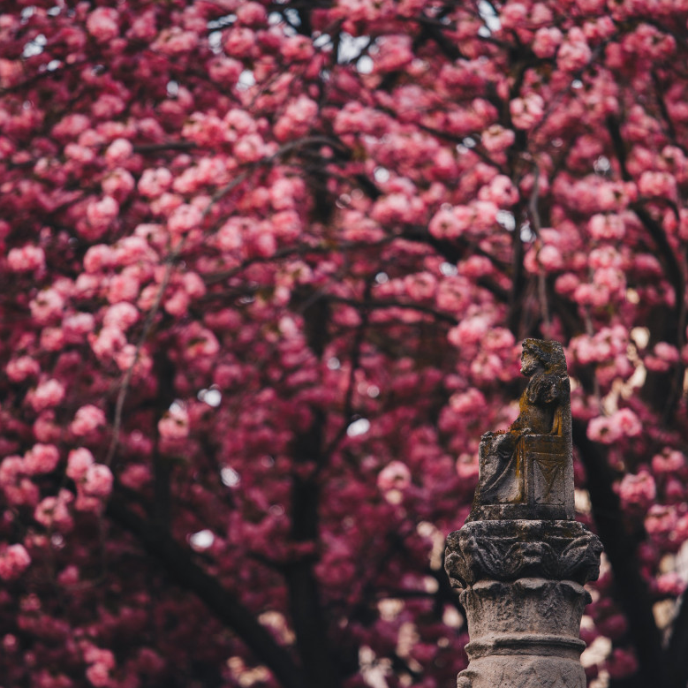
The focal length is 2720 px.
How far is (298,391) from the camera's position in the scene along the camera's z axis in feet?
92.5

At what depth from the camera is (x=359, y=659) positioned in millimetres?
31906

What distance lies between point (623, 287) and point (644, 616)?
268 centimetres

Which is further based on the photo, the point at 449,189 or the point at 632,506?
the point at 449,189

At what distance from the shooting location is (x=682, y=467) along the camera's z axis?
23.1 metres

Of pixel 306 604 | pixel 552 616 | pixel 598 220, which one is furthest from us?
pixel 306 604

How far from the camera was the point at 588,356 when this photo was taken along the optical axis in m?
20.9

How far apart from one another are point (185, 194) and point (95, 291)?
1156mm

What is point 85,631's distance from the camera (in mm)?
26345

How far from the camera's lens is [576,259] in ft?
74.8

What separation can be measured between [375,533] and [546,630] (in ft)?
62.3

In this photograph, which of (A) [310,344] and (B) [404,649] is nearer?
(A) [310,344]

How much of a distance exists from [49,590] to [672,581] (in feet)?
22.0

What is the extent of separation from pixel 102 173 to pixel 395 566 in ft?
27.7

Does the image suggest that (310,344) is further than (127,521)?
Yes

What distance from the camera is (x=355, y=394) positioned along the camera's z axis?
3105cm

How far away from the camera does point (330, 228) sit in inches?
1039

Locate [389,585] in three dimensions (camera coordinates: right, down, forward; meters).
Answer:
(0.52, 2.72, 30.64)

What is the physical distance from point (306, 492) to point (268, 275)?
2994 millimetres

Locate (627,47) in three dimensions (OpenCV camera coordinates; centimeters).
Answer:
(231, -242, 2222)

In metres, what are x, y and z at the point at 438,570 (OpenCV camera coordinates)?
(1.04, 2.51, 30.09)

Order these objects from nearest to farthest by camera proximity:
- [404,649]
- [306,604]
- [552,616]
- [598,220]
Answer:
1. [552,616]
2. [598,220]
3. [306,604]
4. [404,649]

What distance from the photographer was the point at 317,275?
25844mm
